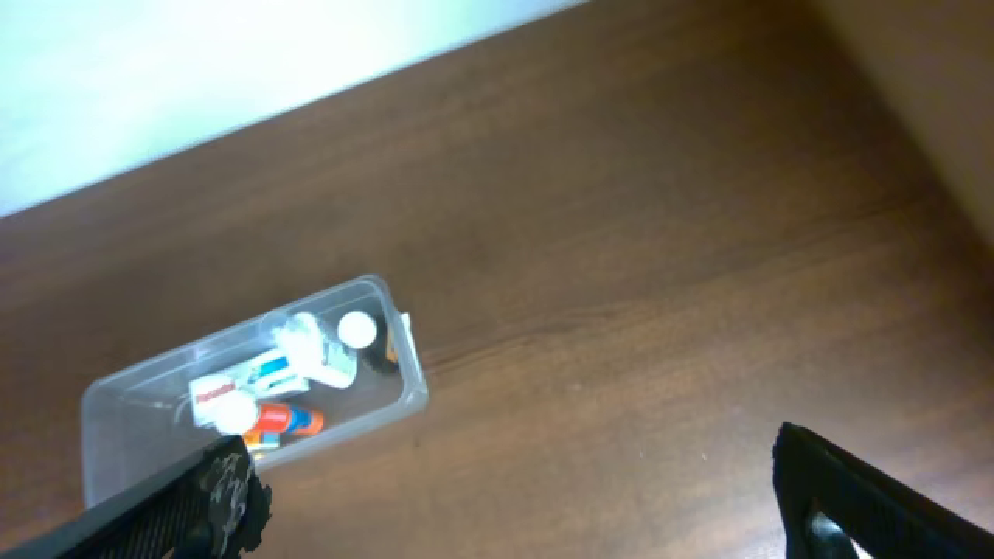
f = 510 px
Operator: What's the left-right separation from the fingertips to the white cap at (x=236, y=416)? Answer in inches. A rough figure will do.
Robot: From here, 8 inches left.
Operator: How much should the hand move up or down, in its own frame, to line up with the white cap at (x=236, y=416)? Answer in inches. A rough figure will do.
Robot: It's 8 inches down.
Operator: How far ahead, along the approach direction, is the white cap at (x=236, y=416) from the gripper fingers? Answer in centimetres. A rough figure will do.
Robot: Approximately 26 centimetres.
